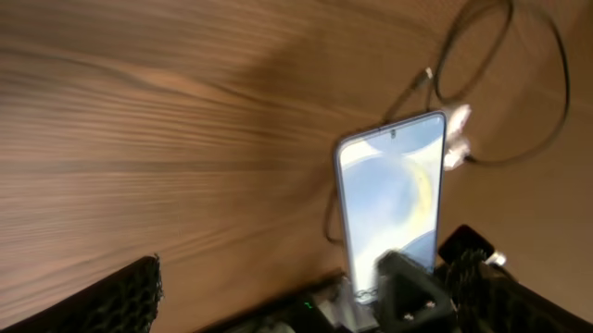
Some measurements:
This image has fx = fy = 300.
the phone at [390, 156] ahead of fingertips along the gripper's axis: 3.8 inches
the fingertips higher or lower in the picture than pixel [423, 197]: Lower
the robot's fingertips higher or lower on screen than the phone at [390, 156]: Lower
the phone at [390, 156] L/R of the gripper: Right
